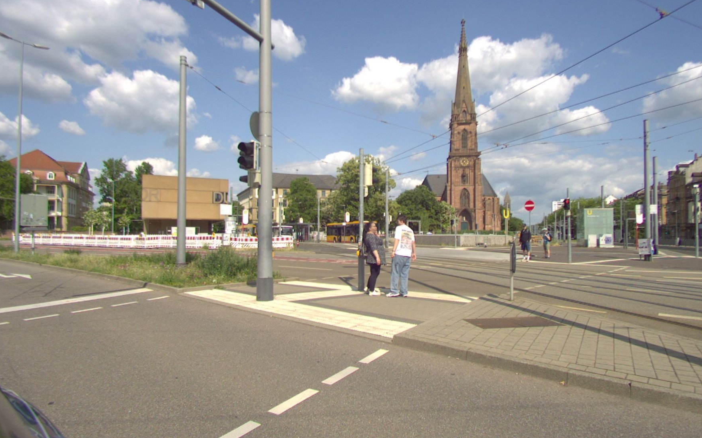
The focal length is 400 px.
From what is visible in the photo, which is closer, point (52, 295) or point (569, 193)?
point (52, 295)

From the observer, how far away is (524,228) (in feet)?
66.9

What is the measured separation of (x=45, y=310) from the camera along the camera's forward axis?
739cm

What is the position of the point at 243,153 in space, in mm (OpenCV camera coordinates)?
(-2159, -1277, 8083)

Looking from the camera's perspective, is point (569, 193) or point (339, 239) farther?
point (339, 239)

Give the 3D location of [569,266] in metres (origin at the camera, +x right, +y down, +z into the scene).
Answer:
(9.79, 2.07, 17.75)

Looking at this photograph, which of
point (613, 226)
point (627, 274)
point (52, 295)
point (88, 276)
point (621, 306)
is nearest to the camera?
point (621, 306)

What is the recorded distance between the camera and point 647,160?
72.4 ft

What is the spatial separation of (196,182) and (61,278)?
116ft

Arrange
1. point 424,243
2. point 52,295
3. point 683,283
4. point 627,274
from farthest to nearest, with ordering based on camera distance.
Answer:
point 424,243
point 627,274
point 683,283
point 52,295

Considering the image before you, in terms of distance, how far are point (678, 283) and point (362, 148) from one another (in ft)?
32.6

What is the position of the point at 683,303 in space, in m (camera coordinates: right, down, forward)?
(6.59, 1.62, 7.81)

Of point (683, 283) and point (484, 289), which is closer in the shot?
point (484, 289)

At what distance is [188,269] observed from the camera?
12.3m

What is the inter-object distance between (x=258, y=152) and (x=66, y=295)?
5669 mm

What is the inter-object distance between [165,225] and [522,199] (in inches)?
1615

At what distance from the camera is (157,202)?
44480 mm

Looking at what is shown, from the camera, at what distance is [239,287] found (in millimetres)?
10483

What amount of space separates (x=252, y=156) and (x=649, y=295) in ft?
30.3

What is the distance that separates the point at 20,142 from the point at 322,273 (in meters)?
20.6

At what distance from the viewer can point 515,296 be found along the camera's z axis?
859 centimetres

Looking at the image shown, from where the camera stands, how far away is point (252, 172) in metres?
8.34

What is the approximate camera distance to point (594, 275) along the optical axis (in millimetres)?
13909
